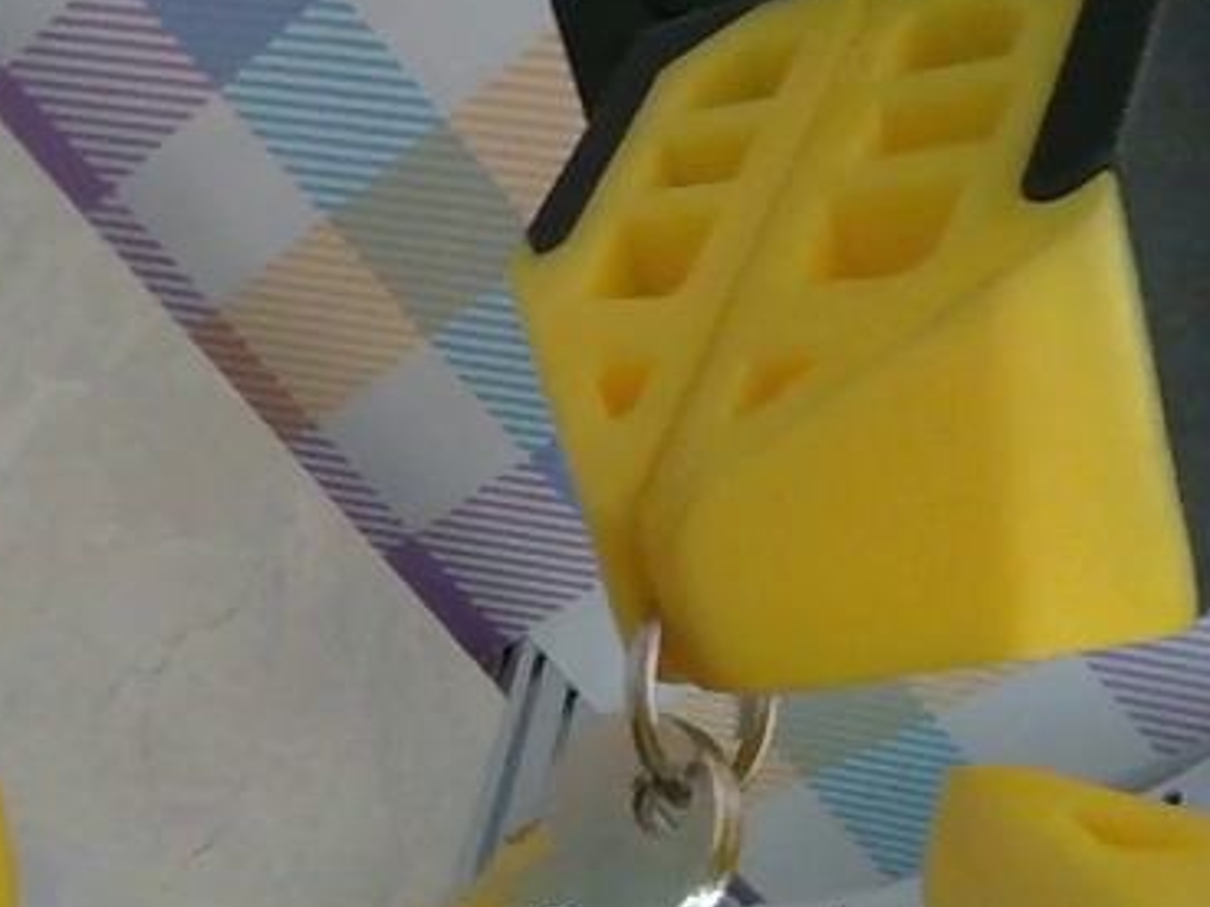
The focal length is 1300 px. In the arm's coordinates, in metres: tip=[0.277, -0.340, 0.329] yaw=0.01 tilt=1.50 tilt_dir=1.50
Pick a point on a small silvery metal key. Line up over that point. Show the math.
Small silvery metal key: pixel (639, 856)
Spot straight below the gripper: (469, 837)
Gap right in the image ~ 0.002 m
Gap up in the image ~ -0.007 m
Image right, in the arm's axes = (cos(yaw), sin(yaw)) = (cos(0.01), sin(0.01)) = (1.000, 0.010)
Image up, in the arm's axes = (-sin(yaw), cos(yaw)) = (-0.010, 1.000)
Move = gap right * image right + gap up * image up = 0.002 * (1.000, 0.010) + (-0.007) * (-0.010, 1.000) = (0.002, -0.007) m
Target = tip + move = (0.277, -0.340) + (0.002, -0.007) = (0.279, -0.347) m
Length of the move = sqrt(0.002**2 + (-0.007)**2) = 0.007 m
Lined up to begin with (within 0.02 m)? 0.007 < 0.02, so yes
